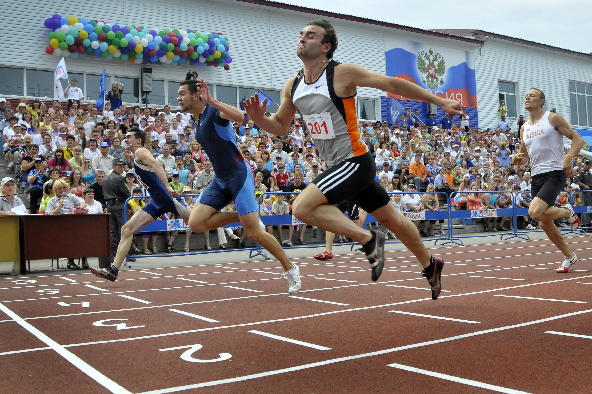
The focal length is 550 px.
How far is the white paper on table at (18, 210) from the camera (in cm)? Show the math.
Edge pixels: (10, 210), (27, 210)
Physical size ≈ 34.9 cm
Size in pixels = 27 - 10 = 17 px
Distance from the camera = focal length × physical size / size in pixels = 550 × 34.9 / 17 = 1129.1 cm
